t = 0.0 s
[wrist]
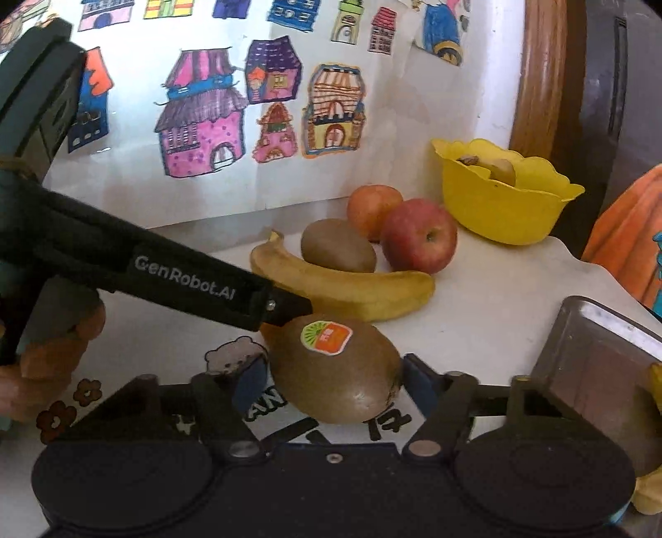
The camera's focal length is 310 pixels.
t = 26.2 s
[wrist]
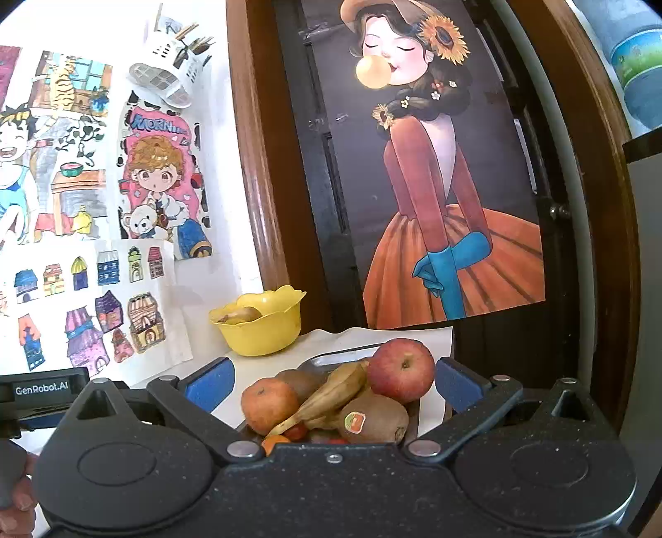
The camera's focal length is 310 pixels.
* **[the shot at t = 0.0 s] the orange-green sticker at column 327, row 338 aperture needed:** 0.8 in
